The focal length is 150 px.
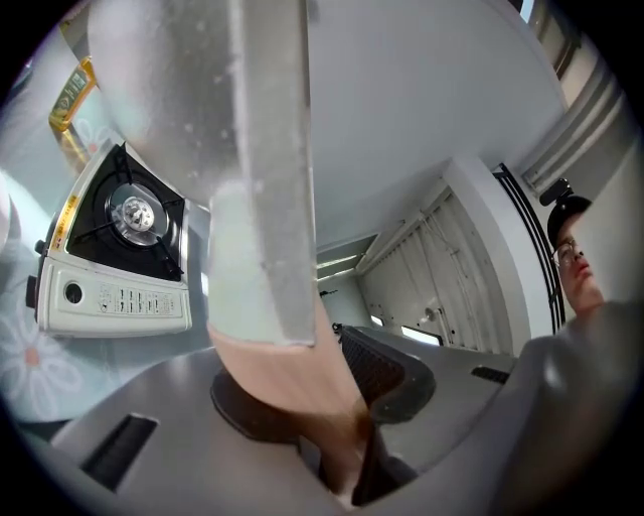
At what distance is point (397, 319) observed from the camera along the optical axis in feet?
11.89

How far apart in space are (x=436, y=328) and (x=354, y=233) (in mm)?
2152

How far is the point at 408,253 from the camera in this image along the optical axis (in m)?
2.52

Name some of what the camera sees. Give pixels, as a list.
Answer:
- stove [119, 252]

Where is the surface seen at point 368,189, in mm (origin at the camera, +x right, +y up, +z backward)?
(364, 521, -1109)

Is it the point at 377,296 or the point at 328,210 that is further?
the point at 377,296

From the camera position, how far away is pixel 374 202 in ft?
4.29

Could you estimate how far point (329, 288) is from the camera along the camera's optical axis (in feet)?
16.52

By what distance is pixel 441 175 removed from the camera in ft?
3.67

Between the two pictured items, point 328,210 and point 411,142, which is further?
point 328,210

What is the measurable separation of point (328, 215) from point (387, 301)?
3726 millimetres

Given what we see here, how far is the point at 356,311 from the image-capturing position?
192.74 inches

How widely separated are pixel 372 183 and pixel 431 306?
229.1cm

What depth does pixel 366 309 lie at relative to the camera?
494.5 centimetres

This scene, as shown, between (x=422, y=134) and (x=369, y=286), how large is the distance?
4636 mm

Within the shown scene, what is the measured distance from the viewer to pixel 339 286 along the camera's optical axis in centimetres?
508.4

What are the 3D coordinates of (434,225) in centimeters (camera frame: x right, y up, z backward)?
(145.0, 40.2, -169.0)
